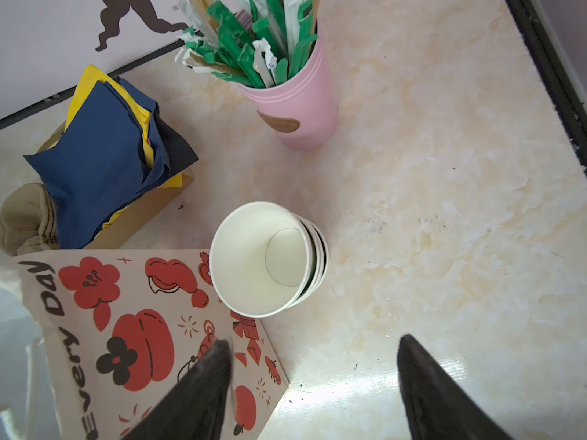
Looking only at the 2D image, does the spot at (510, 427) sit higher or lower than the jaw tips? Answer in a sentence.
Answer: The spot at (510, 427) is lower in the 2D image.
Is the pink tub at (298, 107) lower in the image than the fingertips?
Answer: No.
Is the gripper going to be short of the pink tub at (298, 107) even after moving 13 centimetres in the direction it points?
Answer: Yes.
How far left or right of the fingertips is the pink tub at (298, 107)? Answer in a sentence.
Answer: With respect to the gripper tips, the lateral displacement of the pink tub at (298, 107) is 1.3 centimetres to the left.
